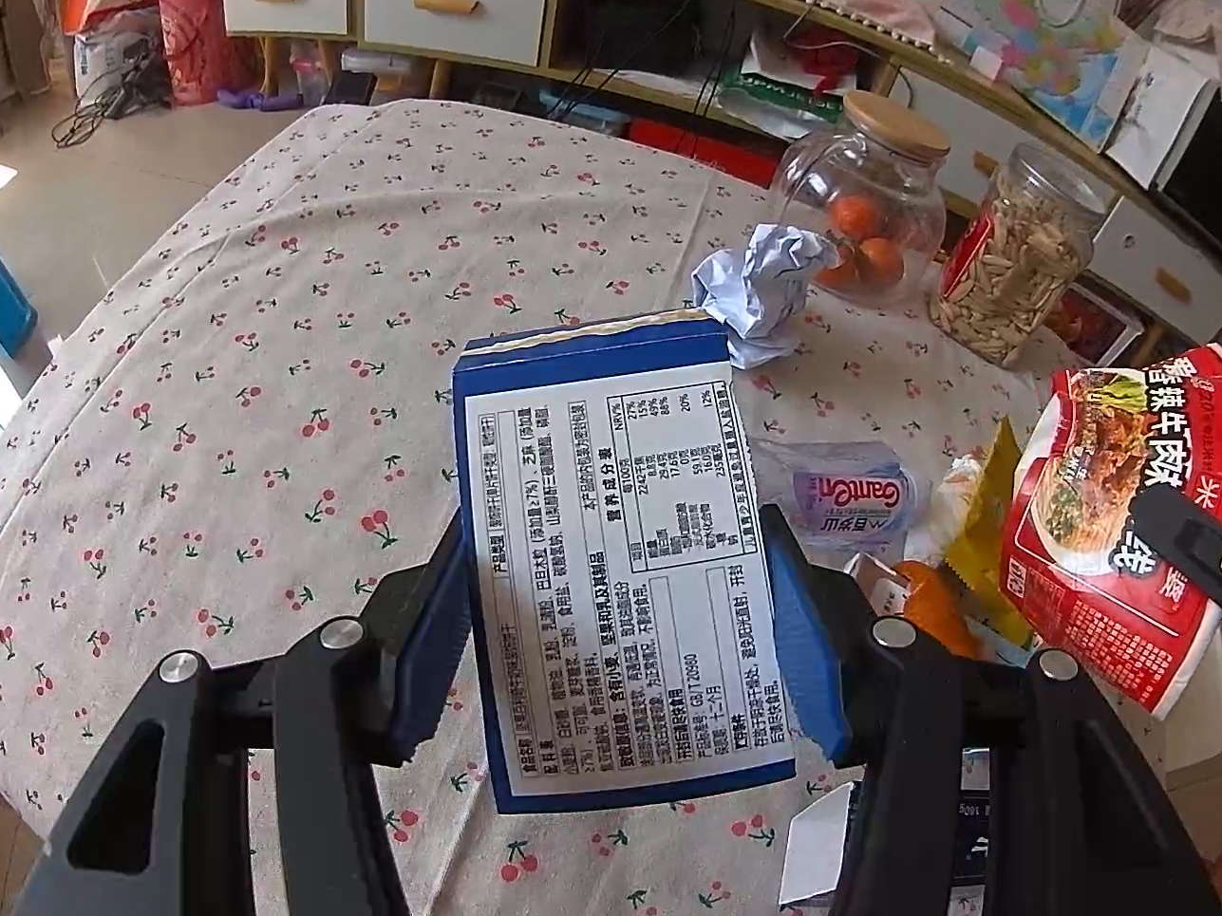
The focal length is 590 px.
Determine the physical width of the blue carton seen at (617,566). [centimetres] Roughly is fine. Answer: Maybe 6 centimetres.
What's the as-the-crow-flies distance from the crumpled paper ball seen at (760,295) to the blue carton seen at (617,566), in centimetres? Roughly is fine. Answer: They're about 22 centimetres apart.
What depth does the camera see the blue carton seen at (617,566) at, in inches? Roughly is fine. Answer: 4 inches or so.
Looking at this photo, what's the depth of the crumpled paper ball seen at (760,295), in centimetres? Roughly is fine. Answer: Close to 30 centimetres.
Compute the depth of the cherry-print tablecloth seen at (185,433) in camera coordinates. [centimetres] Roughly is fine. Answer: 24 centimetres from the camera.
